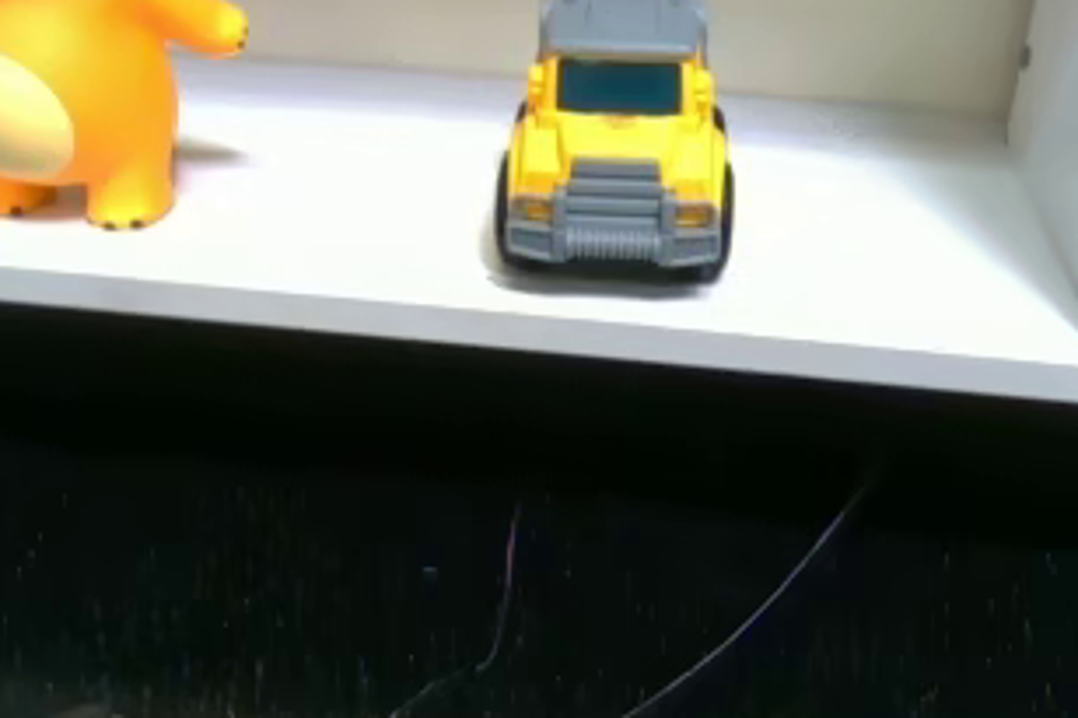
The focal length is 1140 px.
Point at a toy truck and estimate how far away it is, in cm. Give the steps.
Location: (614, 166)
Opposite edges: (522, 107), (721, 125)
Size in the image = √((721 - 522)² + (125 - 107)²) = 200 px
Physical size ≈ 5.2 cm
Depth = focal length × physical size / size in the image = 1140 × 5.2 / 200 = 29.6 cm
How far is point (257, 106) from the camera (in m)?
0.42
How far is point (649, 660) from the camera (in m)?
0.33
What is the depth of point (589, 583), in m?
0.35
